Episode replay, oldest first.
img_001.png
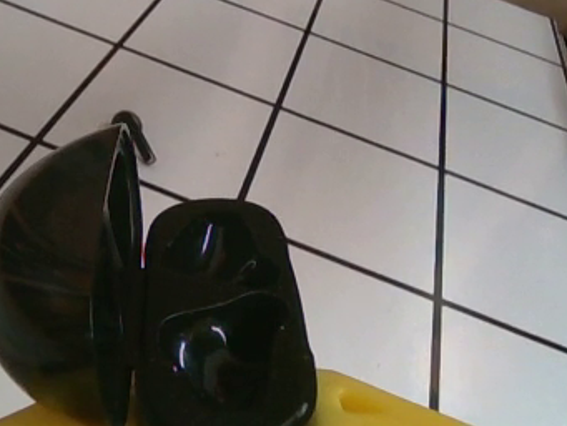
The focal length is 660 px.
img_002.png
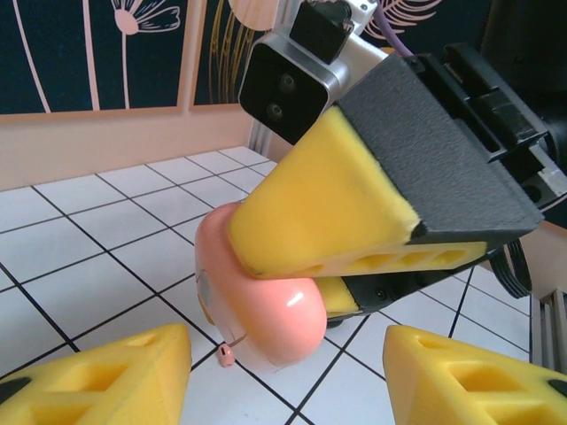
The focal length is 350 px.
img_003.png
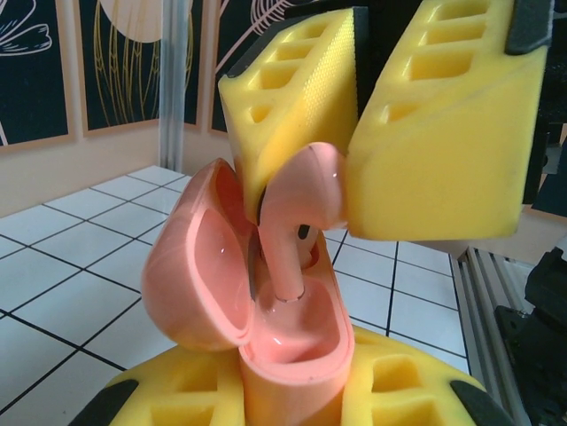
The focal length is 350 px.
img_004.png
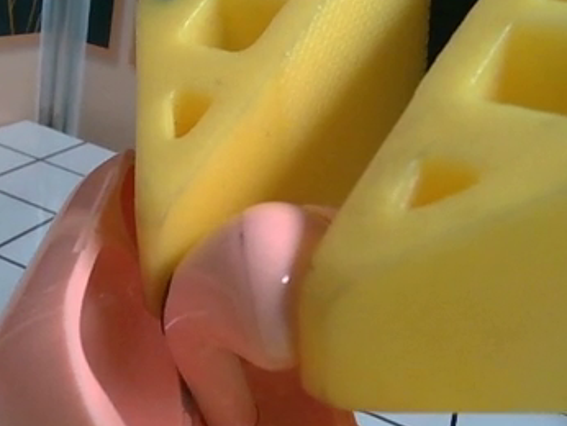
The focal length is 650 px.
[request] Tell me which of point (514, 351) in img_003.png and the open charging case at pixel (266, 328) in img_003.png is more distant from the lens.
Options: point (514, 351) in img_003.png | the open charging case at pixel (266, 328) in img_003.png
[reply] point (514, 351) in img_003.png
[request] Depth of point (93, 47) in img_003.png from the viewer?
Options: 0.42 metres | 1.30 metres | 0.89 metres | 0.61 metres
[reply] 0.61 metres
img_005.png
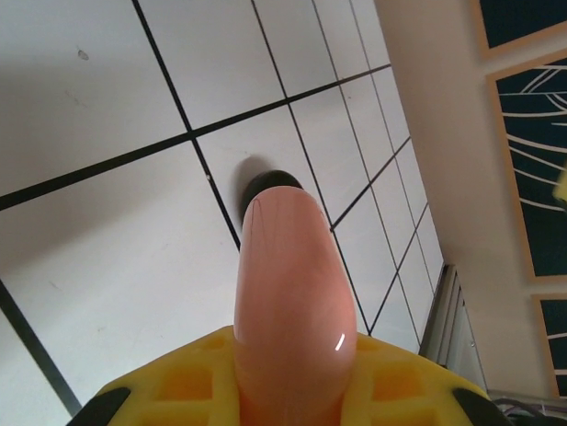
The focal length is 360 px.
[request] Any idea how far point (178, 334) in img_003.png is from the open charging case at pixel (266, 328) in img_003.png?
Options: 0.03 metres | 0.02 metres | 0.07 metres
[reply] 0.02 metres
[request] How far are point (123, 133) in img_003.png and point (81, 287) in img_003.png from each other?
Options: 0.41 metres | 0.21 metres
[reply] 0.41 metres
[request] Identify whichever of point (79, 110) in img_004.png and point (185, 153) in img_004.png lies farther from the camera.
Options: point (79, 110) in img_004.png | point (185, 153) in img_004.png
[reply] point (79, 110) in img_004.png
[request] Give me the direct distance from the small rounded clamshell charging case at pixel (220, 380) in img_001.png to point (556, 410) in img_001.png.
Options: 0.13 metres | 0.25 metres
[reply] 0.25 metres
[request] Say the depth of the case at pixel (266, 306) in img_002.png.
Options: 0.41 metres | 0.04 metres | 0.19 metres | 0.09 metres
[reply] 0.09 metres
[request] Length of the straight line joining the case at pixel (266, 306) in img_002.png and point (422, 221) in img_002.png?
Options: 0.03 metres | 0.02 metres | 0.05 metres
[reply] 0.05 metres
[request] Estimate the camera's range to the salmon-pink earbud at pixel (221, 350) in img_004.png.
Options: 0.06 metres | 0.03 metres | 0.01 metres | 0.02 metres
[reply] 0.06 metres
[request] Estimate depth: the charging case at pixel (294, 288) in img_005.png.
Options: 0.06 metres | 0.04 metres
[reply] 0.06 metres
